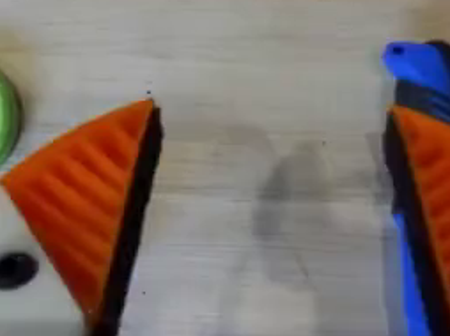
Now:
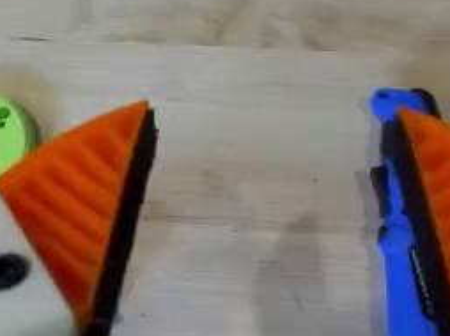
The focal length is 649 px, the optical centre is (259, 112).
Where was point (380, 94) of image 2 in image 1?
[393, 48]
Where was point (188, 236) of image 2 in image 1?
[187, 208]
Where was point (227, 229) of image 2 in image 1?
[228, 199]
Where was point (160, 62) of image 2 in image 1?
[146, 15]
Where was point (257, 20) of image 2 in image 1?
out of view
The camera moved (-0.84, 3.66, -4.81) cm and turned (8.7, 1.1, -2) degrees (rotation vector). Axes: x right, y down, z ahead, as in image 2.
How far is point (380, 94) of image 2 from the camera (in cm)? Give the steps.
In image 1: (393, 48)
Lens distortion: small
Corrected for the turn = (393, 48) rotated by (-8.7, -1.1, 2) degrees = (380, 151)
Disparity in y = 151 - 94 = 57 px
Pixels from centre = 151 - 112 = 39 px
Depth = (focal length * move down - pixels from centre * move ahead) / disparity = (649 * 3.66 - 39 * (-4.81)) / 57 = (2375.34 - (-187.59)) / 57 = 2562.93 / 57 = 45.0 cm
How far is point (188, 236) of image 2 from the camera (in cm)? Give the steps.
In image 1: (187, 208)
Lens distortion: small
Corrected for the turn = (187, 208) rotated by (-8.7, -1.1, 2) degrees = (166, 309)
Disparity in y = 309 - 236 = 73 px
Pixels from centre = 309 - 112 = 197 px
Depth = (focal length * move down - pixels from centre * move ahead) / disparity = (649 * 3.66 - 197 * (-4.81)) / 73 = (2375.34 - (-947.57)) / 73 = 3322.91 / 73 = 45.5 cm
